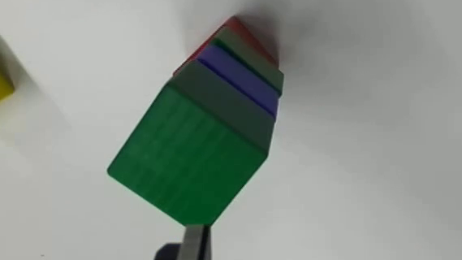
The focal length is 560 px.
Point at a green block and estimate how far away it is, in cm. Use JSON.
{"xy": [225, 38], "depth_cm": 31.9}
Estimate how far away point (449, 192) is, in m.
0.44
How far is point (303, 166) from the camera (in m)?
0.44
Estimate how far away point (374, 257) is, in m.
0.47
